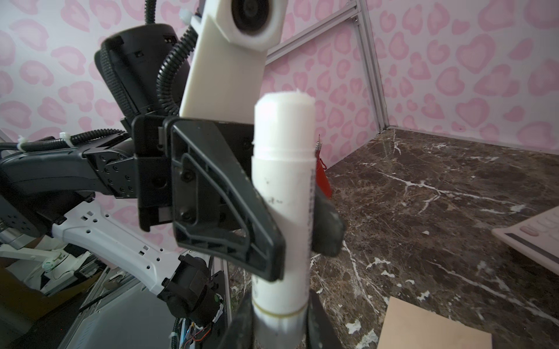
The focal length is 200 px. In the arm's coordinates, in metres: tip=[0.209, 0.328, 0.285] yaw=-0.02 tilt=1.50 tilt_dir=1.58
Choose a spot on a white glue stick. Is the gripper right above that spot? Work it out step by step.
White glue stick: pixel (284, 160)
Going straight down, the gripper lands at: (275, 286)
Error right in the image ~ 0.030 m
Error up in the image ~ 0.003 m
Image right, in the arm's axes = (cos(yaw), sin(yaw)) = (cos(-0.02), sin(-0.02)) = (1.000, -0.020)
Image up, in the arm's axes = (-sin(yaw), cos(yaw)) = (0.020, 1.000)
Move = error right * image right + error up * image up = 0.030 * (1.000, -0.020) + 0.003 * (0.020, 1.000) = (0.030, 0.002) m
Target = tip + move = (0.209, 0.328) + (0.030, 0.002) = (0.239, 0.330) m
Distance to move = sqrt(0.030**2 + 0.002**2) = 0.030 m
Lined up (within 0.02 m)? 0.030 >= 0.02, so no
